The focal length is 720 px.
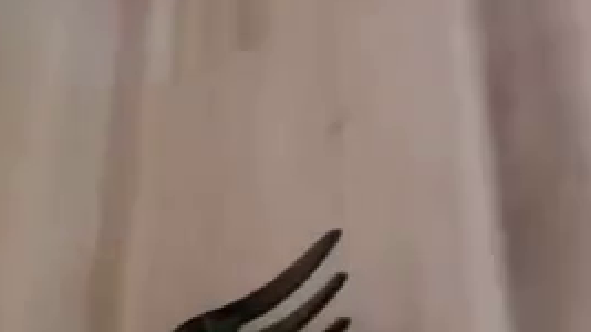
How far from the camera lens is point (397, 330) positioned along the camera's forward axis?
5.01 inches

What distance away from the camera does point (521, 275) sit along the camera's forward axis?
0.394 feet

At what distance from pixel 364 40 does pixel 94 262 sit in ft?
0.275

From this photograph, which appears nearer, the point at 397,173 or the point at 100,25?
the point at 397,173

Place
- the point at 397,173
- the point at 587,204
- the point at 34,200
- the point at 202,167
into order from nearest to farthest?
the point at 587,204, the point at 397,173, the point at 202,167, the point at 34,200

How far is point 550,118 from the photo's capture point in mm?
130

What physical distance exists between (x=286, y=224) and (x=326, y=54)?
0.040 m

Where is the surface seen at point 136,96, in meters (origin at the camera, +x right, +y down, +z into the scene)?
(-0.043, -0.018, 0.193)

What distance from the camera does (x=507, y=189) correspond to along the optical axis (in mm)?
128

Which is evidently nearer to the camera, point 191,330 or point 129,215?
point 191,330

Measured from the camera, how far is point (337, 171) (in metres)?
0.148

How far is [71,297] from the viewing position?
0.572 ft

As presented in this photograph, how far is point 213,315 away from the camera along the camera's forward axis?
0.472 feet

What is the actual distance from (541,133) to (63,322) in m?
0.118

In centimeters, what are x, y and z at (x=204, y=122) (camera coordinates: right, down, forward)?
(-2.2, -1.0, 17.4)

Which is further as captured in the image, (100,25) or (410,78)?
(100,25)

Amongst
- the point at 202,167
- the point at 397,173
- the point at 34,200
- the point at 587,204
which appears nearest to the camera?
the point at 587,204

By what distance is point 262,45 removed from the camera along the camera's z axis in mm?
175

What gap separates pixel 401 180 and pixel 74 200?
0.307ft

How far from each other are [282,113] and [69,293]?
70mm

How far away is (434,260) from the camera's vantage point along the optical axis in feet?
0.424

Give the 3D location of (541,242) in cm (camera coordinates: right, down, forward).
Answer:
(4.1, 1.3, 12.1)
